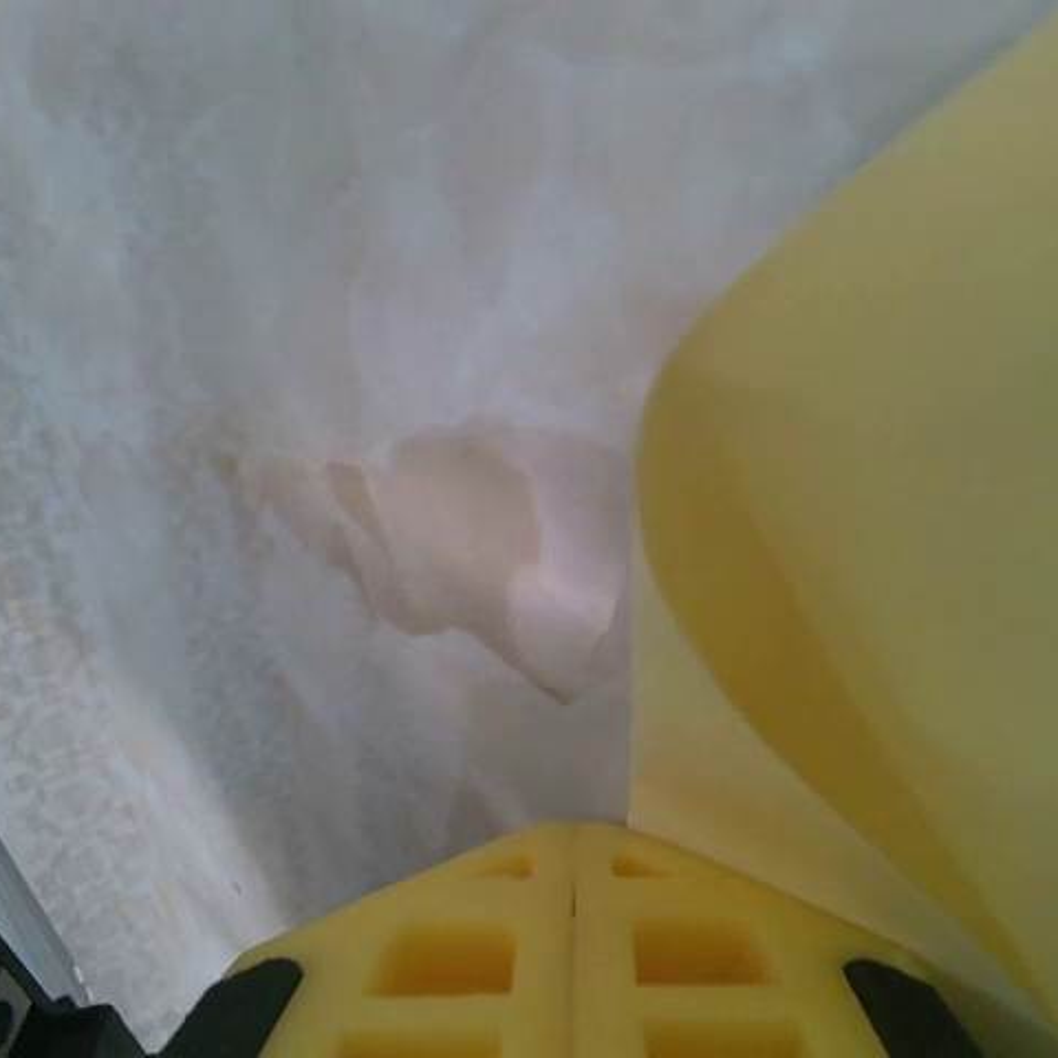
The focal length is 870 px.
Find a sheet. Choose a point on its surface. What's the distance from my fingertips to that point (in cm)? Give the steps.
Where the fingertips would meet: at (579, 865), depth ~ 9.3 cm
Sheet: at (970, 552), depth ~ 5.6 cm
Forward = object depth - fingertip depth = 5.6 - 9.3 = -3.7 cm
Right of the fingertips ~ 2.5 cm
Down from the fingertips ~ -3.4 cm
Distance = sqrt(forward**2 + right**2 + down**2) = sqrt((-3.7)**2 + 2.5**2 + (-3.4)**2) = 5.6 cm
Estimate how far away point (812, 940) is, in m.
0.066
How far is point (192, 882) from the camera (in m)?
0.208
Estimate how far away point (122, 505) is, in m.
0.173
